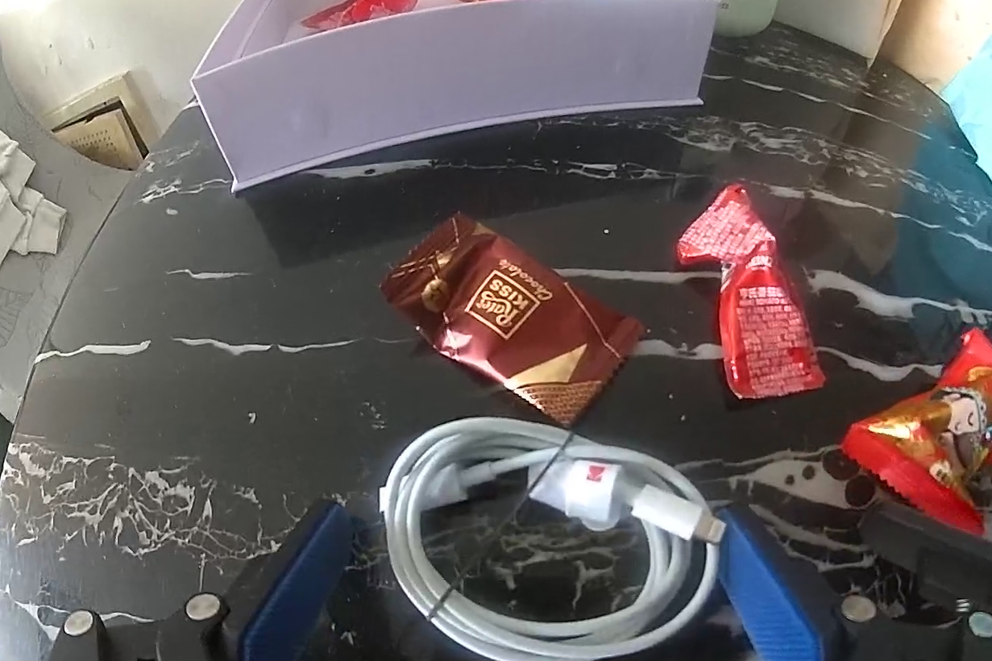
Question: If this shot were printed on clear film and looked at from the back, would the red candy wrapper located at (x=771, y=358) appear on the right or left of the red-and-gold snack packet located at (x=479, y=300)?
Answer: left

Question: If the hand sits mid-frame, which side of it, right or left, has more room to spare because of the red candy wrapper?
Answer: left

